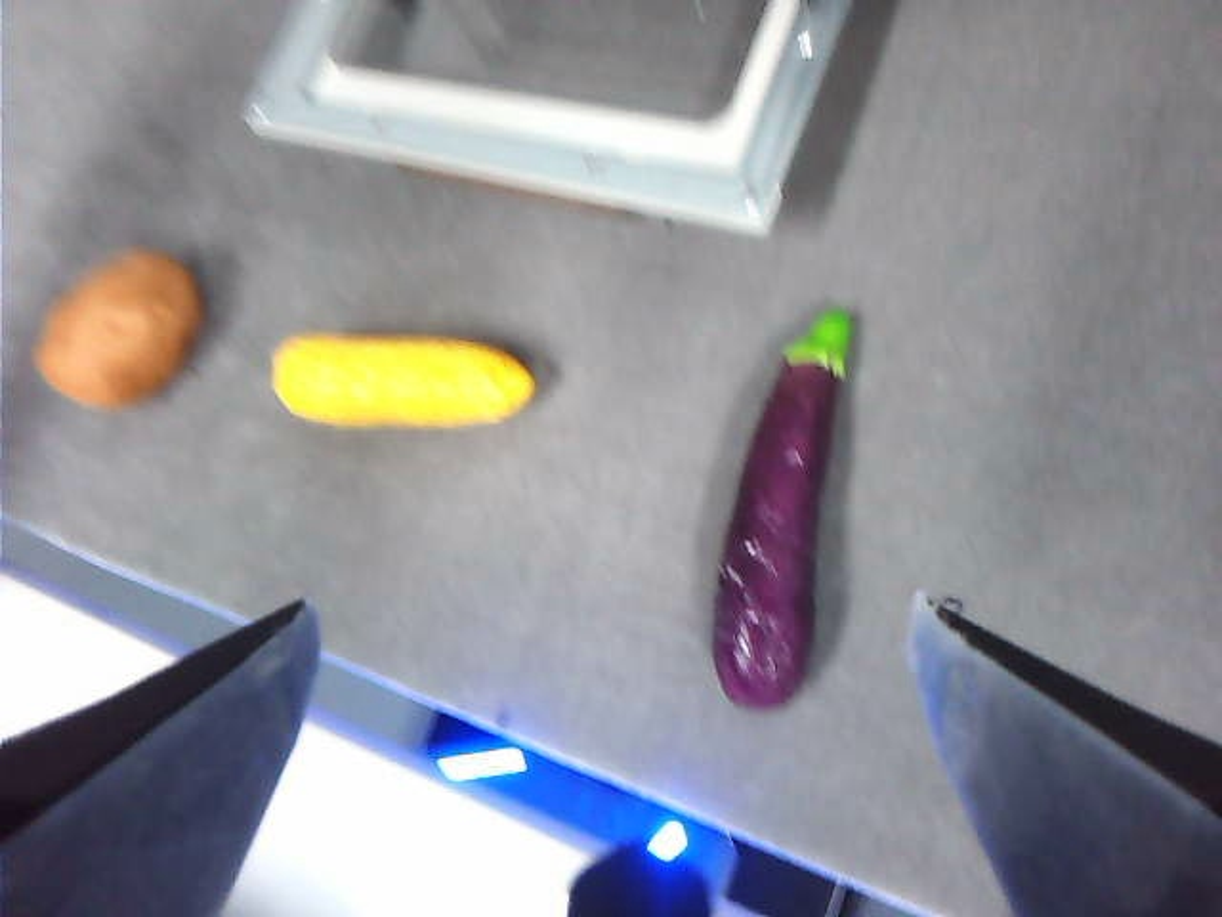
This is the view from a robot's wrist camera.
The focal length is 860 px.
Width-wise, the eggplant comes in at 1.2 inches.
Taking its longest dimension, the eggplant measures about 6.0 inches.
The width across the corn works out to 1.6 inches.
